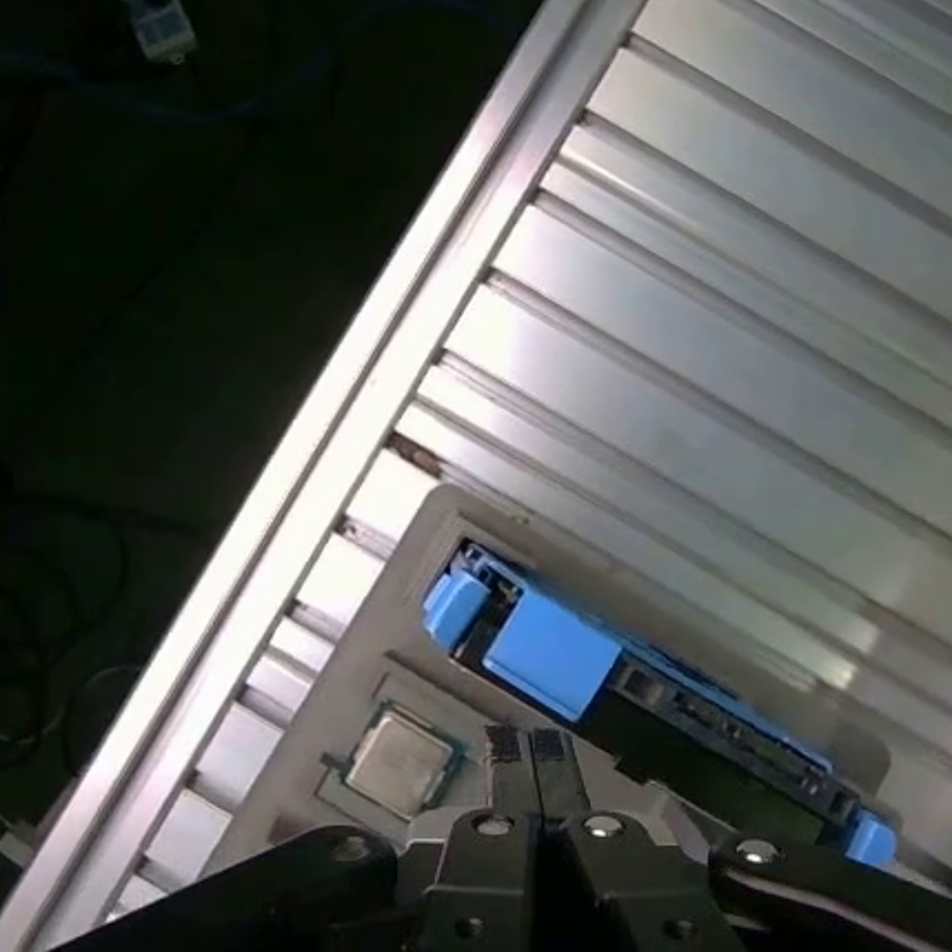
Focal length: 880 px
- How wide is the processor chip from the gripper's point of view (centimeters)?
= 3.4
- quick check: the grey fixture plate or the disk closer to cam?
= disk
